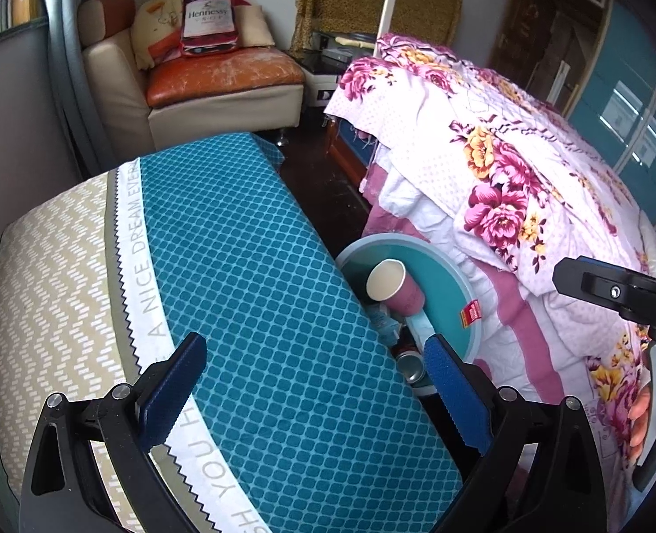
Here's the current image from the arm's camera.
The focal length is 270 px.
shallower of the spot at (372, 45) and the spot at (510, 162) ... the spot at (510, 162)
shallower of the spot at (382, 117) and the spot at (129, 294) ... the spot at (129, 294)
shallower of the spot at (388, 51) and the spot at (246, 434) ... the spot at (246, 434)
the spot at (246, 434) / the spot at (388, 51) distance ... 0.900 m
